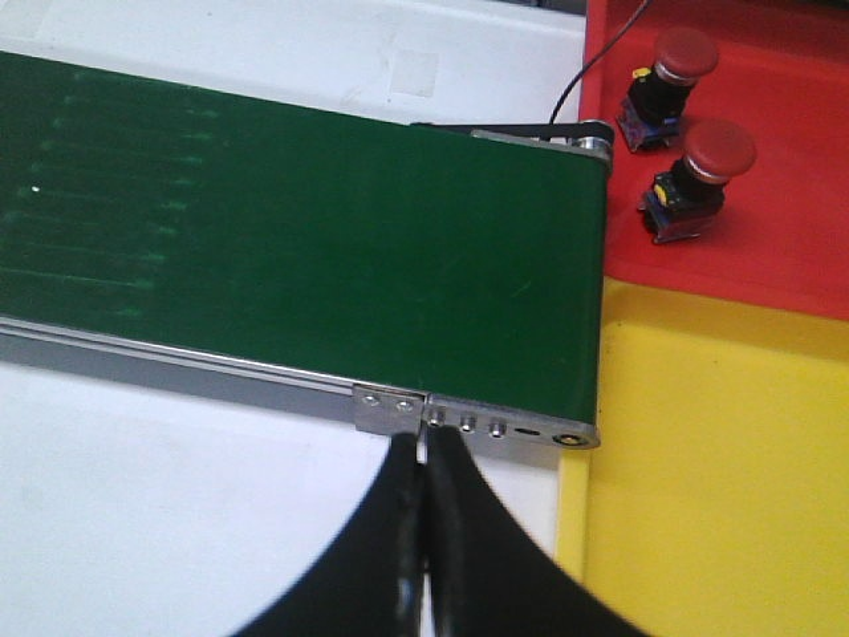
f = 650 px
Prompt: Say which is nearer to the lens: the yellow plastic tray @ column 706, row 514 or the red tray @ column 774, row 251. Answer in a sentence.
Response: Weighing the yellow plastic tray @ column 706, row 514 against the red tray @ column 774, row 251 for camera distance, the nearer is the yellow plastic tray.

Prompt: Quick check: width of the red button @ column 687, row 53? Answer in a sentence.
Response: The width across the red button @ column 687, row 53 works out to 3.7 cm.

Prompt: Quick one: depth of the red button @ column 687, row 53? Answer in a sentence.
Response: The red button @ column 687, row 53 lies at roughly 38.8 cm from the camera.

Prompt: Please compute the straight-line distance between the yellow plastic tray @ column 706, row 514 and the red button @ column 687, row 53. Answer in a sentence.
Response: The distance from the yellow plastic tray @ column 706, row 514 to the red button @ column 687, row 53 is 26.1 cm.

